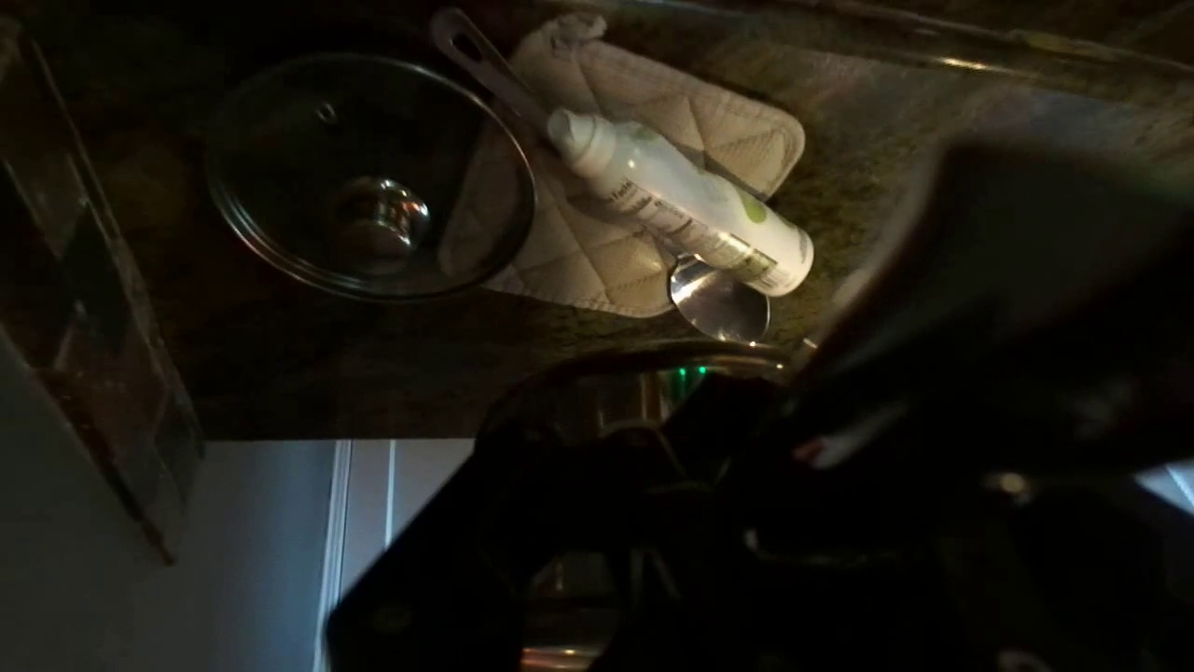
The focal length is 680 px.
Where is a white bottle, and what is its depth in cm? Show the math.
Position in the image: (648, 183)
Edges: (654, 231), (697, 167)
Size in the image = sqrt((697 - 654)**2 + (231 - 167)**2) = 77 px
Actual size ~ 4.6 cm
Depth = focal length * actual size / size in the image = 680 * 4.6 / 77 = 40.6 cm
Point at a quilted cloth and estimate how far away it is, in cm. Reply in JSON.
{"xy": [590, 262], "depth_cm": 48.6}
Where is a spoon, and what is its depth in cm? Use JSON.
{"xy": [723, 306], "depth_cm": 53.6}
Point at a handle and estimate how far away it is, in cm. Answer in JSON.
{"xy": [458, 38], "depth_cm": 35.4}
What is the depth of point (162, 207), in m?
0.420
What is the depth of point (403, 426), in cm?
64.7
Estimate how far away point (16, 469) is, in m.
0.348
